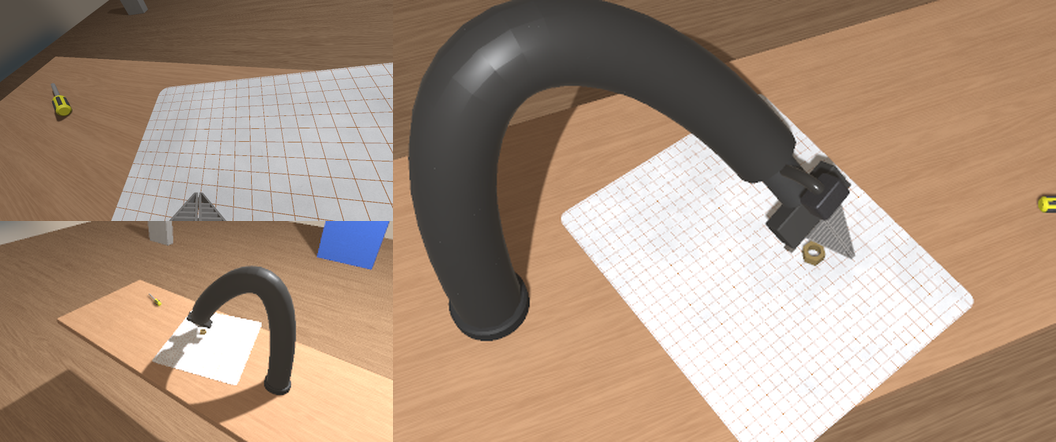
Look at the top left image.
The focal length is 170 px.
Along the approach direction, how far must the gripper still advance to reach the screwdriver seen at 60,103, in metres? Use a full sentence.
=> For the fingertips to be even with the screwdriver seen at 60,103, the arm must advance 0.13 m.
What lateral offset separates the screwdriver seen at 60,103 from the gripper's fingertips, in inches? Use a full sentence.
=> I need to move sideways to line up with the screwdriver seen at 60,103, and the move is 9 in to the left.
